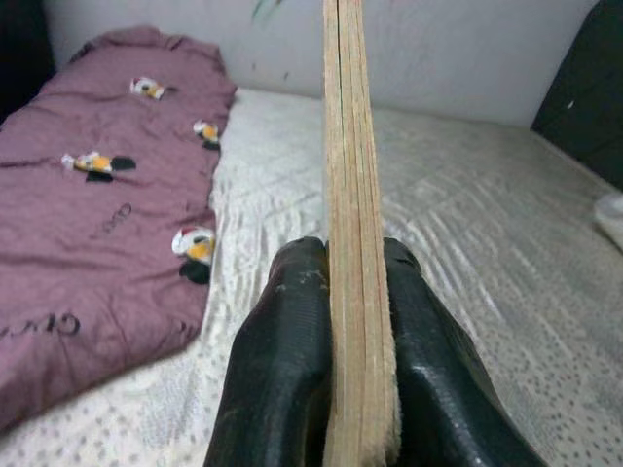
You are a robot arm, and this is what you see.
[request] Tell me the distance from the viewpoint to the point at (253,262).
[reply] The camera sees the point at (253,262) at a depth of 67.6 centimeters.
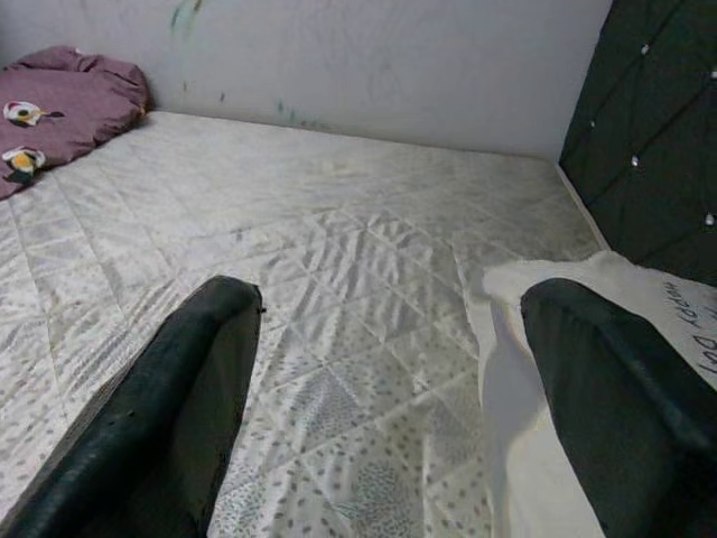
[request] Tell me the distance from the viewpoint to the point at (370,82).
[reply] The camera sees the point at (370,82) at a depth of 128.8 centimeters.
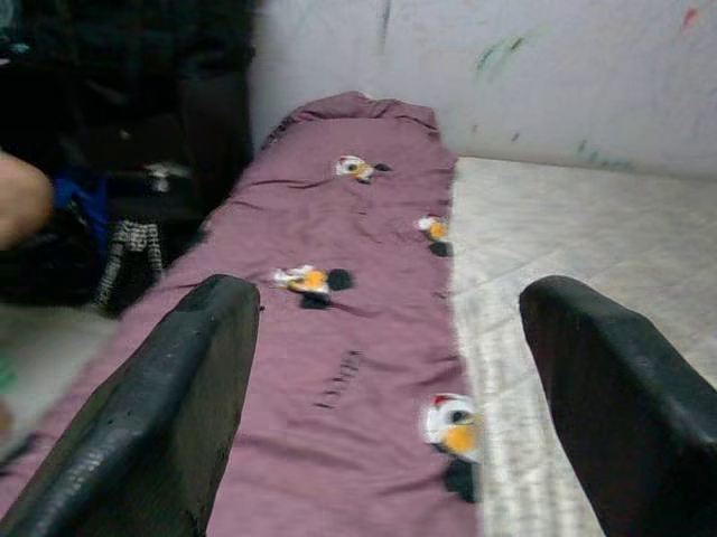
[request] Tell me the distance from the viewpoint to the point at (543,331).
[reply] The camera sees the point at (543,331) at a depth of 9.6 centimeters.
